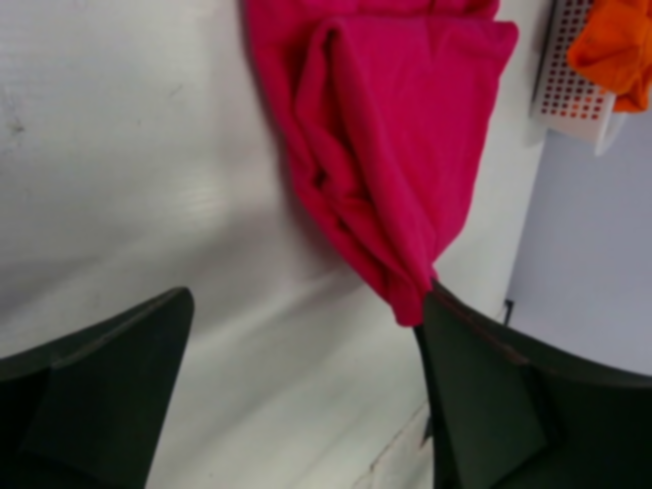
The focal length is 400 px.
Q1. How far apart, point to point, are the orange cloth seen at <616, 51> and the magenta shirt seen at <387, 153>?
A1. About 17.8 inches apart.

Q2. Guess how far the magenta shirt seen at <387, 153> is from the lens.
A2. Approximately 7.7 inches.

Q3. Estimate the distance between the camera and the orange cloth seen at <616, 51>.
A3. 18.2 inches from the camera.

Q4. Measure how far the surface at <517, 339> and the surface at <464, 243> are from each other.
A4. Roughly 18.2 inches.

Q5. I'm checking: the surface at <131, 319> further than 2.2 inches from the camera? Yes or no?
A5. Yes

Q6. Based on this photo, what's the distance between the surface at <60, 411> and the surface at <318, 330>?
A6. I get 9.4 inches.

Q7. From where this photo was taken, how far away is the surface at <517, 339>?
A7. Close to 3.7 inches.

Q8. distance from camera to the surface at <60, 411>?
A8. About 3.0 inches.

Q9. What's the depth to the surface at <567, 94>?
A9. The camera is 21.4 inches from the surface at <567, 94>.

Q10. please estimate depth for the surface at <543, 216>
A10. Roughly 32.3 inches.

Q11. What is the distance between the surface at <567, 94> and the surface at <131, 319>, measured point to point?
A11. Straight line: 24.9 inches.

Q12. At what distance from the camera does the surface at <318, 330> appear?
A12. Estimated at 12.2 inches.

